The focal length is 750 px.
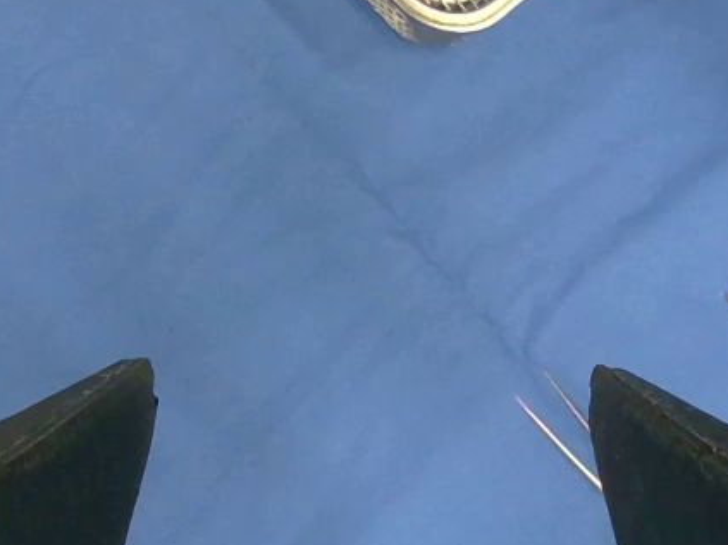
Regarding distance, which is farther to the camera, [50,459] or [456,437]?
[456,437]

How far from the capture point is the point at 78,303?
32.6 centimetres

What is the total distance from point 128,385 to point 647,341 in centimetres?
25.6

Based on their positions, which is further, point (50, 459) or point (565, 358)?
point (565, 358)

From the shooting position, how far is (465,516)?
332 millimetres

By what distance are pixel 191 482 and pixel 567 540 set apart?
0.171 meters

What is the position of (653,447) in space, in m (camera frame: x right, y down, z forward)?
(0.045, 0.027, 0.113)

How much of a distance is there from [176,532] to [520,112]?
0.787 feet

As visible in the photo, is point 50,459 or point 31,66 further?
point 31,66

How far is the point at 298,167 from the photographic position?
0.322m

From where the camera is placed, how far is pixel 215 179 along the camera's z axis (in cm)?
32.3

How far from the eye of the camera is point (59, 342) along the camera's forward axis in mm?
328

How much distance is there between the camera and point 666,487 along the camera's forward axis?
0.108 metres

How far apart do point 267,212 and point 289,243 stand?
0.016m

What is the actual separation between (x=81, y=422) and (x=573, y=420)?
25.9 cm

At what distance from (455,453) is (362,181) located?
5.01 inches

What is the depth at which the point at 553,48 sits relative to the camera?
0.318 meters

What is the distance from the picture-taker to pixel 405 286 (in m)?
0.325

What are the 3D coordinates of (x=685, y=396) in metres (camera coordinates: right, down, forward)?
(0.144, 0.056, 0.328)

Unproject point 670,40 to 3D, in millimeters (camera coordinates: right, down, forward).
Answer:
(132, -100, 318)

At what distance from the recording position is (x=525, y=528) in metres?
0.332
